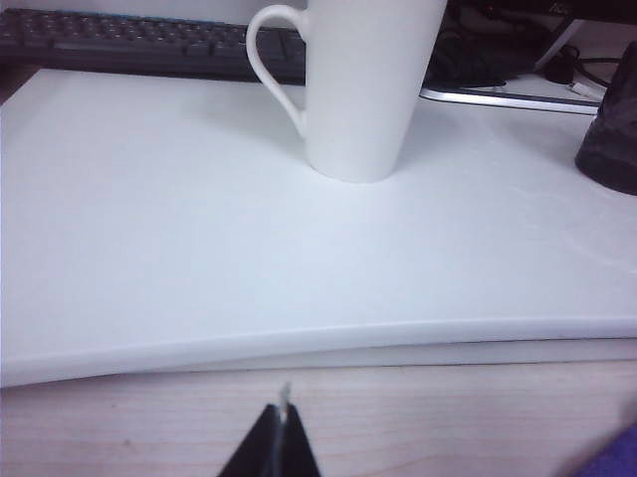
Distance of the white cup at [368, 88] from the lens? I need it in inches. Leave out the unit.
10.9
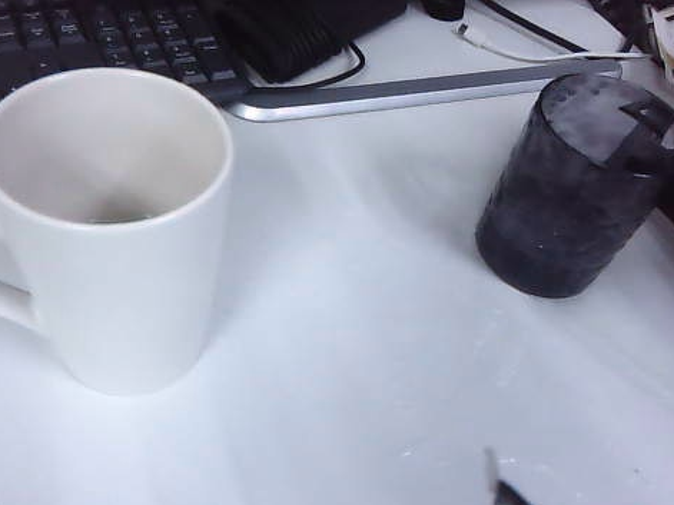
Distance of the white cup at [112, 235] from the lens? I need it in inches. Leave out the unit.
7.8
